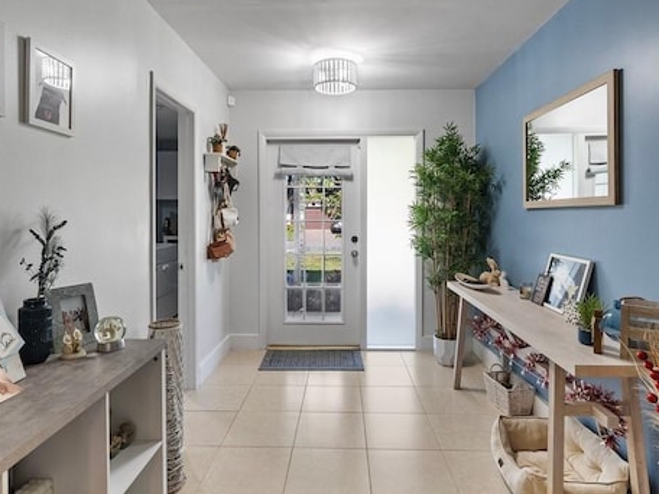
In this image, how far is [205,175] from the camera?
3.54 meters

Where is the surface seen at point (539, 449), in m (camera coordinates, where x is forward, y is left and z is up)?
(2.42, -1.12, -1.07)

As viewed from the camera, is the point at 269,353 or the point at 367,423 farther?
the point at 269,353

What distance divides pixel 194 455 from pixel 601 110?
2.74 meters

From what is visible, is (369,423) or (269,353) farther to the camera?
(269,353)

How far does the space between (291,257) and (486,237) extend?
1.85 metres

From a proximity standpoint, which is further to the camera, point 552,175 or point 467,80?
point 467,80

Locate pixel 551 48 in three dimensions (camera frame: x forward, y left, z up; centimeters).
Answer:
(265, -135, 121)

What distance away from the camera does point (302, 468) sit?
2.32m

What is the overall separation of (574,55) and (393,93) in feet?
6.39

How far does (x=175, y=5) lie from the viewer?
2437mm

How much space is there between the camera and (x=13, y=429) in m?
1.02

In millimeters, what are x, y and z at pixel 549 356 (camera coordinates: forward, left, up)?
(1748, -855, -420)

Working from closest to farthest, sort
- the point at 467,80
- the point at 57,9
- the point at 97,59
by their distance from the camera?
1. the point at 57,9
2. the point at 97,59
3. the point at 467,80

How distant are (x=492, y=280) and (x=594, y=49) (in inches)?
65.2

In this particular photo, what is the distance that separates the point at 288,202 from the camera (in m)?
4.40

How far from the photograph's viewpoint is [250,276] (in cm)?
430

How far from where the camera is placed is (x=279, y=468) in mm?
2321

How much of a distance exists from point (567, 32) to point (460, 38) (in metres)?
0.68

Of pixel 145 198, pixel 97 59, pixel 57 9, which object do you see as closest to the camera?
pixel 57 9

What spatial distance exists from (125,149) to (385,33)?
69.4 inches

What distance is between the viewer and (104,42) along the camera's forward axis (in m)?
1.99

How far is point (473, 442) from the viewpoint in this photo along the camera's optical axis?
2586 mm
